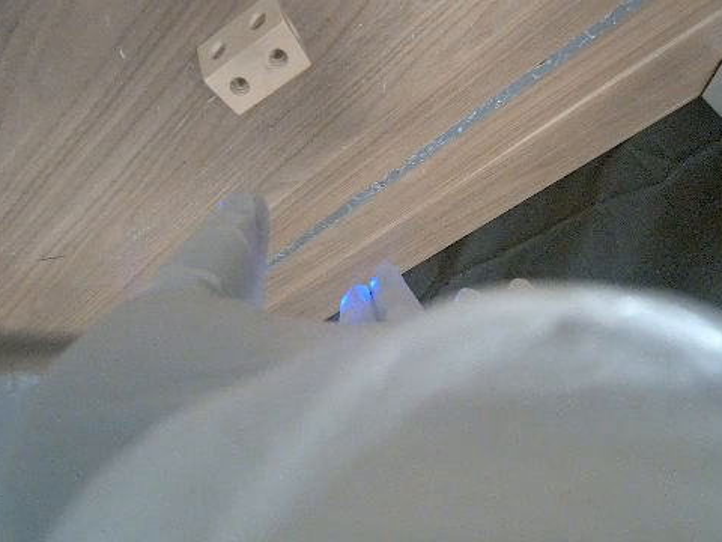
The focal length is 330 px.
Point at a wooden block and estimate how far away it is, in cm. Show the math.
Pixel: (254, 59)
Edges: (210, 85), (293, 28)
Apparent size = sqrt((293 - 210)^2 + (85 - 28)^2) = 101 px
Actual size: about 6.1 cm
Distance = focal length * actual size / apparent size = 330 * 6.1 / 101 = 19.9 cm
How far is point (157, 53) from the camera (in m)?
0.208
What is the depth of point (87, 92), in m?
0.212
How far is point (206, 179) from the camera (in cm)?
30.1
